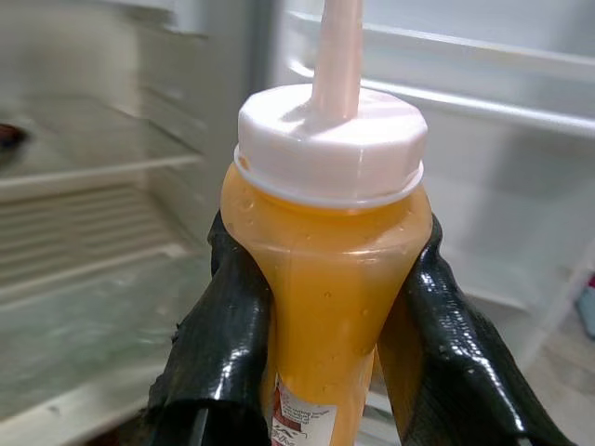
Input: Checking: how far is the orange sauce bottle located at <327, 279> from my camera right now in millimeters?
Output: 63 millimetres from the camera.
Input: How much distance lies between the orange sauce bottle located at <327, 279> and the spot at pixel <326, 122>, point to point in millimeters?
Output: 25 millimetres
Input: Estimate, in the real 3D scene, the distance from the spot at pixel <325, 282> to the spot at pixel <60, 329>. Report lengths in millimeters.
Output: I get 657 millimetres.
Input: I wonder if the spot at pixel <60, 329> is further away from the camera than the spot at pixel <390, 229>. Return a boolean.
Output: true
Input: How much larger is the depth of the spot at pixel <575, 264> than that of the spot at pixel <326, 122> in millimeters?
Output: Approximately 329 millimetres.
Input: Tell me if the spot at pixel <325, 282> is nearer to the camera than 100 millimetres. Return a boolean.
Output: true
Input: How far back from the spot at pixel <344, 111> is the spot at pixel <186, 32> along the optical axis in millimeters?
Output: About 455 millimetres further away.
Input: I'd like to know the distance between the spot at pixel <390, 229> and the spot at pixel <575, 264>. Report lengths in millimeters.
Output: I get 425 millimetres.
